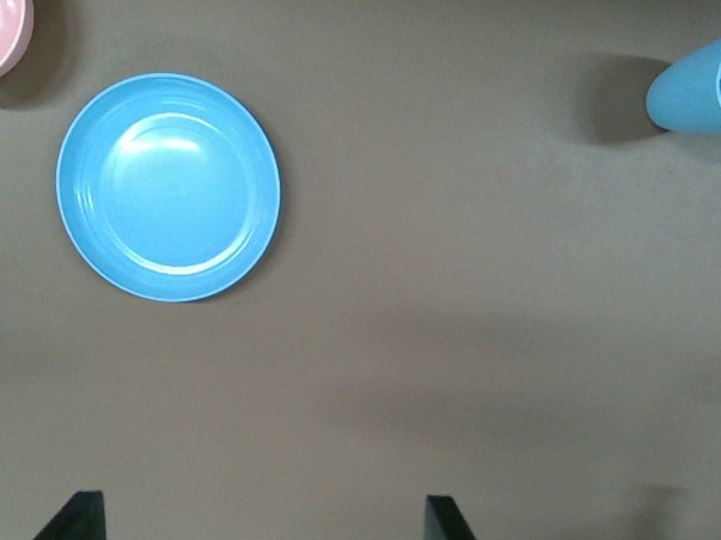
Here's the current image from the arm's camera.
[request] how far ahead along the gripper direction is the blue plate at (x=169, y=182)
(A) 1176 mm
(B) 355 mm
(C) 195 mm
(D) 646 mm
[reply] B
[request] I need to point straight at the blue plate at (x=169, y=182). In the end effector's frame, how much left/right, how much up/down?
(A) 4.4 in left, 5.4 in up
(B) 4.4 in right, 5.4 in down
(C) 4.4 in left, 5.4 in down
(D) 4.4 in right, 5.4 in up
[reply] A
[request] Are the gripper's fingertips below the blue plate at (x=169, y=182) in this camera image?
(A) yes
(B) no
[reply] A
